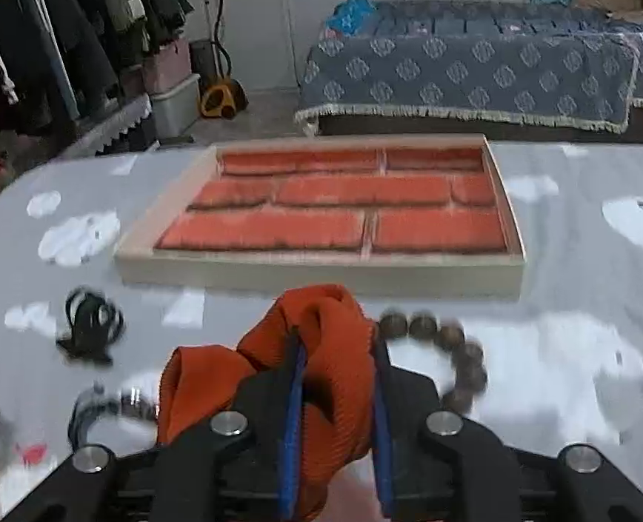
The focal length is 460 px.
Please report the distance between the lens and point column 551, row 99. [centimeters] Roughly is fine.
148 cm.

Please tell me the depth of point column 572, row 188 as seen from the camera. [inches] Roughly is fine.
17 in.

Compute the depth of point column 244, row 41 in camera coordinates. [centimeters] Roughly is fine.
337 cm.

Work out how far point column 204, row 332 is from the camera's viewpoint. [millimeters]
327 mm.

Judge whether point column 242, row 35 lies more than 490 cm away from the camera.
No.

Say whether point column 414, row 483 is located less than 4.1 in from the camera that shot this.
Yes.

